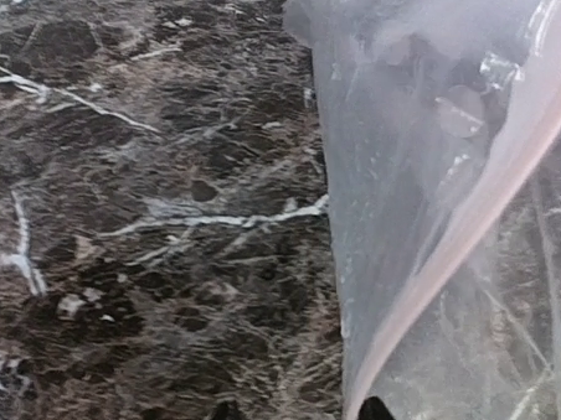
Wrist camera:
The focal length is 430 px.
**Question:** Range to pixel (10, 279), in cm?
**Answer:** 21cm

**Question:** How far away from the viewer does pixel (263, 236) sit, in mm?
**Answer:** 273mm

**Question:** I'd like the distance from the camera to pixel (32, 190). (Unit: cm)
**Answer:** 24cm

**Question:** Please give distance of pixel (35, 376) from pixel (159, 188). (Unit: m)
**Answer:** 0.14m

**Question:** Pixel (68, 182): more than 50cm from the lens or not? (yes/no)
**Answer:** no

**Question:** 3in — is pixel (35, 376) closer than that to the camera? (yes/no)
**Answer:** no

